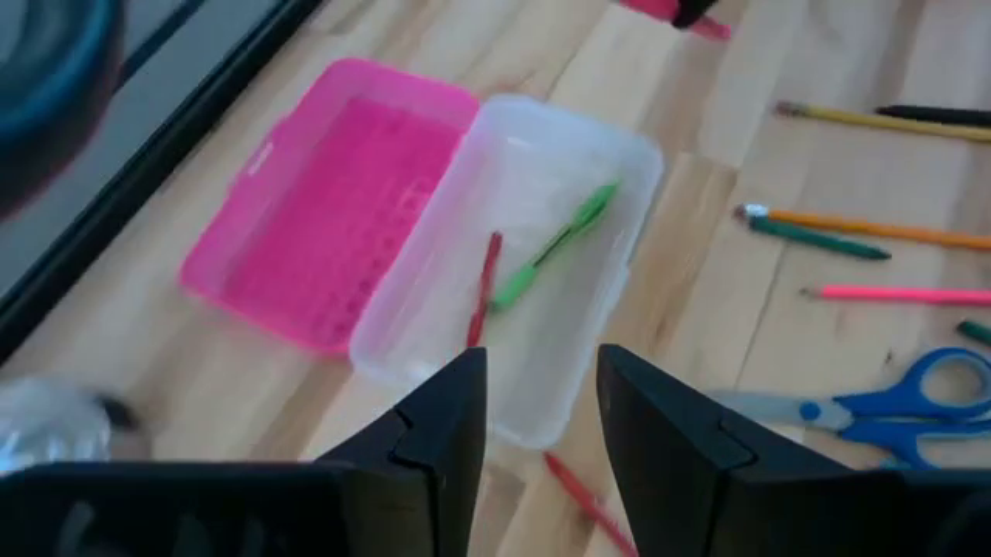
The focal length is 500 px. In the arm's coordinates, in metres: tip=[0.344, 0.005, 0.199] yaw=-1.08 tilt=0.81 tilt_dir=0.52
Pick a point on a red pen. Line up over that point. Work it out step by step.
Red pen: pixel (565, 477)
Where the gripper would land: (528, 473)
Gap right in the image ~ 0.021 m
Gap up in the image ~ -0.002 m
Image right, in the arm's axes = (cos(yaw), sin(yaw)) = (cos(-1.08), sin(-1.08)) = (0.471, -0.882)
Image up, in the arm's axes = (-sin(yaw), cos(yaw)) = (0.882, 0.471)
Move = gap right * image right + gap up * image up = 0.021 * (0.471, -0.882) + (-0.002) * (0.882, 0.471) = (0.008, -0.019) m
Target = tip + move = (0.344, 0.005) + (0.008, -0.019) = (0.352, -0.014) m
Length of the move = sqrt(0.008**2 + (-0.019)**2) = 0.021 m
Already lined up (within 0.02 m)? 0.021 >= 0.02, so no
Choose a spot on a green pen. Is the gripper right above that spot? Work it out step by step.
Green pen: pixel (590, 211)
Where the gripper would land: (528, 473)
Gap right in the image ~ 0.047 m
Gap up in the image ~ 0.169 m
Image right, in the arm's axes = (cos(yaw), sin(yaw)) = (cos(-1.08), sin(-1.08)) = (0.471, -0.882)
Image up, in the arm's axes = (-sin(yaw), cos(yaw)) = (0.882, 0.471)
Move = gap right * image right + gap up * image up = 0.047 * (0.471, -0.882) + 0.169 * (0.882, 0.471) = (0.171, 0.038) m
Target = tip + move = (0.344, 0.005) + (0.171, 0.038) = (0.515, 0.043) m
Length of the move = sqrt(0.171**2 + 0.038**2) = 0.175 m
Lined up (within 0.02 m)? 0.175 >= 0.02, so no
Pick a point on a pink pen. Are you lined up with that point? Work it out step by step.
Pink pen: pixel (830, 293)
Where the gripper would land: (528, 473)
Gap right in the image ~ 0.196 m
Gap up in the image ~ 0.106 m
Image right, in the arm's axes = (cos(yaw), sin(yaw)) = (cos(-1.08), sin(-1.08)) = (0.471, -0.882)
Image up, in the arm's axes = (-sin(yaw), cos(yaw)) = (0.882, 0.471)
Move = gap right * image right + gap up * image up = 0.196 * (0.471, -0.882) + 0.106 * (0.882, 0.471) = (0.186, -0.123) m
Target = tip + move = (0.344, 0.005) + (0.186, -0.123) = (0.530, -0.118) m
Length of the move = sqrt(0.186**2 + (-0.123)**2) = 0.223 m
Lined up (within 0.02 m)? 0.223 >= 0.02, so no
